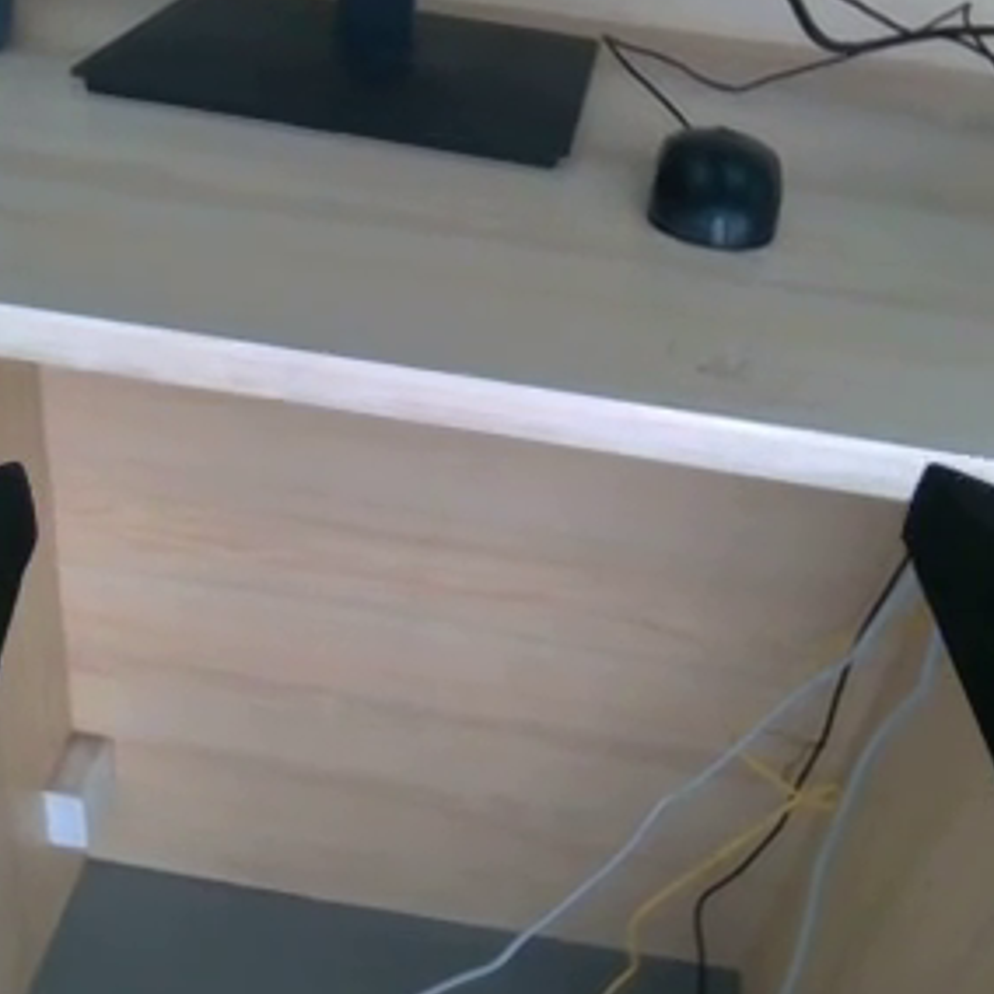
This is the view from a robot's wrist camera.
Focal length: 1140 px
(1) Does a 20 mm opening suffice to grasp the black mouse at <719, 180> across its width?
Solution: no
